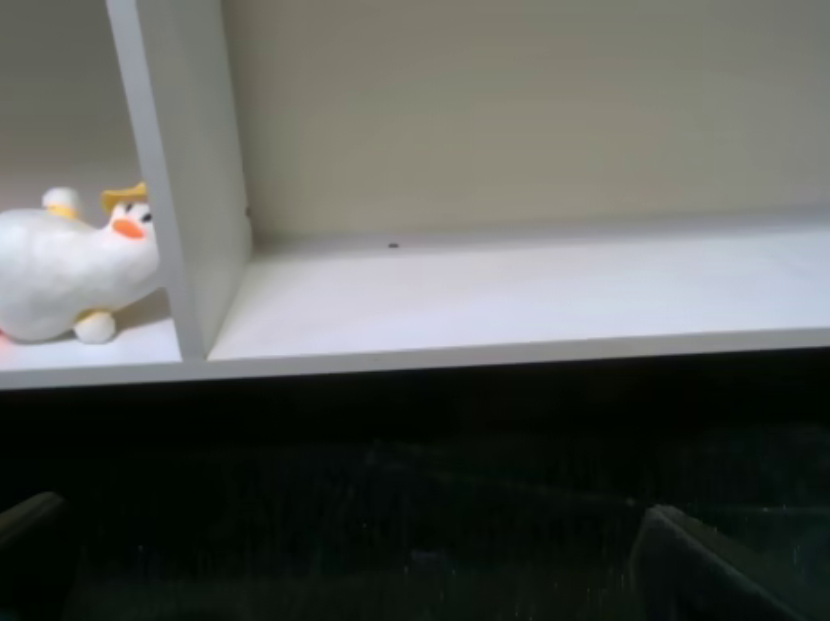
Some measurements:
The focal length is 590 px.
how far sideways is the white goose plush near [60, 271] from the tool tip
16.3 cm left.
In the direction the gripper is pointing, how far off is the white goose plush near [60, 271]?
21.8 cm.
